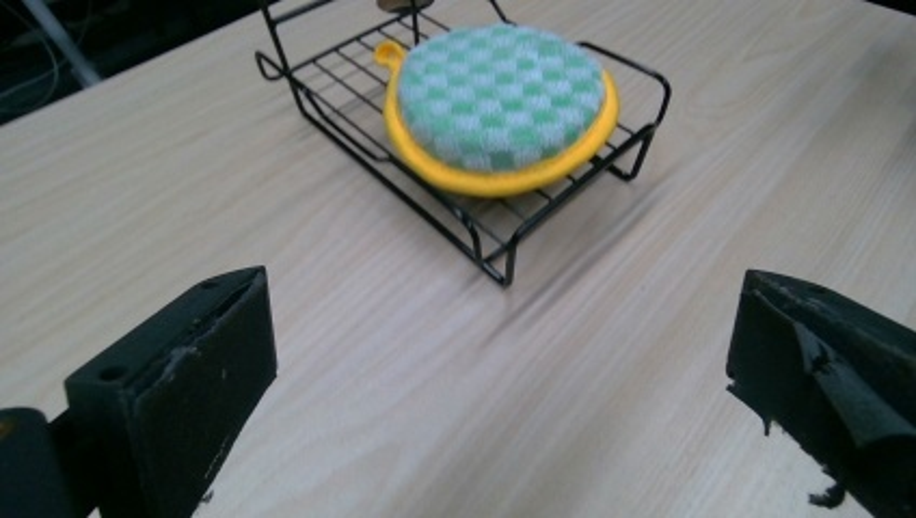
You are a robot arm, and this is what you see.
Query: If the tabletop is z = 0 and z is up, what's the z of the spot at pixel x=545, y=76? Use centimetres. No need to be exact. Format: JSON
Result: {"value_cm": 7}
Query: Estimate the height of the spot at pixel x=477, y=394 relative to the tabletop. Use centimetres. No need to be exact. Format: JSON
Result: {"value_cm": 0}
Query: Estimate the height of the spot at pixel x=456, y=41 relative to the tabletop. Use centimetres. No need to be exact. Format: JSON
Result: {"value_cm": 6}
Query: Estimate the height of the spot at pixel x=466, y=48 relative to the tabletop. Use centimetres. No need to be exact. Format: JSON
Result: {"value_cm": 6}
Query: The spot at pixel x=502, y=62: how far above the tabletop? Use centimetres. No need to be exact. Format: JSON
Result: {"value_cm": 7}
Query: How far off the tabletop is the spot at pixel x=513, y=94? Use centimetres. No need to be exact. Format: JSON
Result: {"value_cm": 6}
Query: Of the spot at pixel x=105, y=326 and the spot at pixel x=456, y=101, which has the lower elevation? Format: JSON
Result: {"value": "spot at pixel x=105, y=326"}
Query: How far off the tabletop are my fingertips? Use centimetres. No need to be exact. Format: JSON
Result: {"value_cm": 11}
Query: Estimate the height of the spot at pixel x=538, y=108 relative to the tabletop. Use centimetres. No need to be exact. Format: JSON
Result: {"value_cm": 6}
